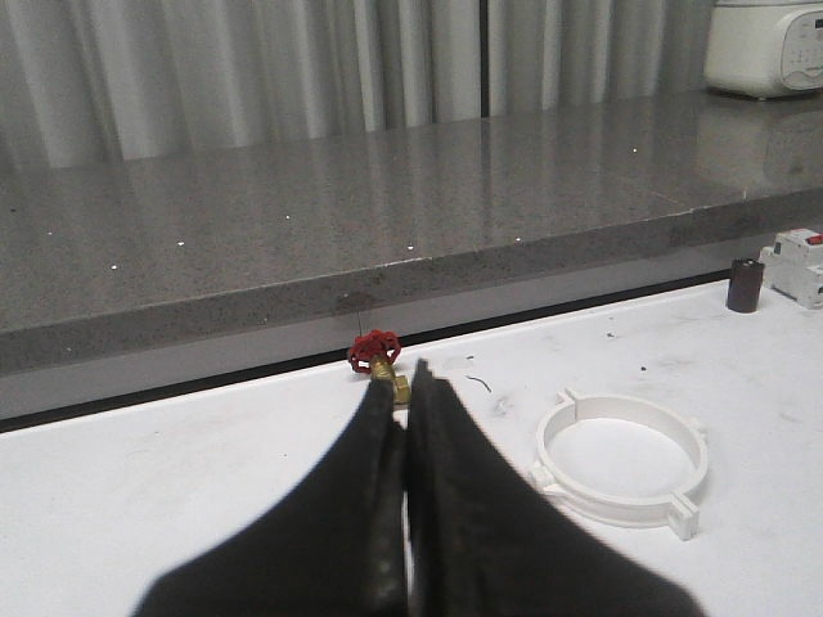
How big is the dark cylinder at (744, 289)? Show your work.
Physical size: about 5.6 cm
Endpoints: (741, 311), (749, 259)
Size in pixels = sqrt((749 - 741)^2 + (311 - 259)^2) = 53 px
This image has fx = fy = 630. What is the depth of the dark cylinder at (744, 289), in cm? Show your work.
Depth = focal length * physical size / size in pixels = 630 * 5.6 / 53 = 66.6 cm
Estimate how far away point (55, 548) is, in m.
0.441
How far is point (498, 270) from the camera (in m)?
0.647
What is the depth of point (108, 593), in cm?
40.4
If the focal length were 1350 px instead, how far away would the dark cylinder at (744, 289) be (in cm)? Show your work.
Depth = focal length * physical size / size in pixels = 1350 * 5.6 / 53 = 142.6 cm
